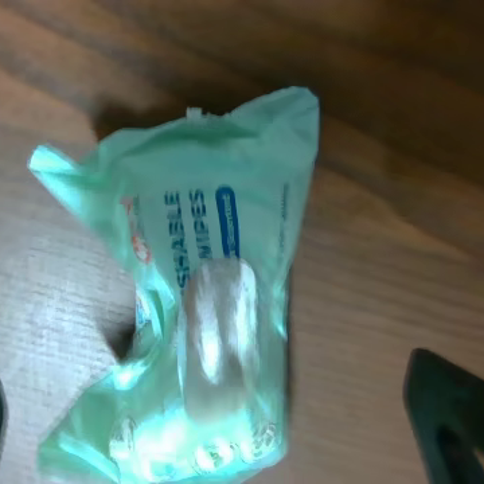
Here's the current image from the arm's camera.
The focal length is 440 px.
To face the green sachet at column 187, row 190 head-on, the hand should translate 0.2cm to the left and 3.7cm up.
From the lens, the green sachet at column 187, row 190 is about 10.9cm away.
